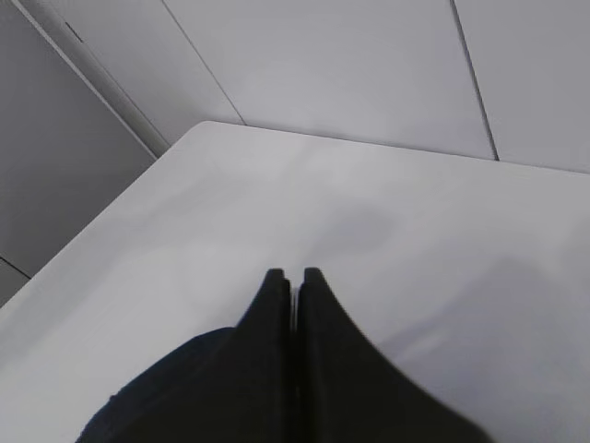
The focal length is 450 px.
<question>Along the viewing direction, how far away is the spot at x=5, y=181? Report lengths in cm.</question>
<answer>88.0 centimetres.</answer>
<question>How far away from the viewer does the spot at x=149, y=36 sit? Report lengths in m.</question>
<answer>The depth is 0.636 metres.</answer>
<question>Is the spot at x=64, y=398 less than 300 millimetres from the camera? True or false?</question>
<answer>False.</answer>
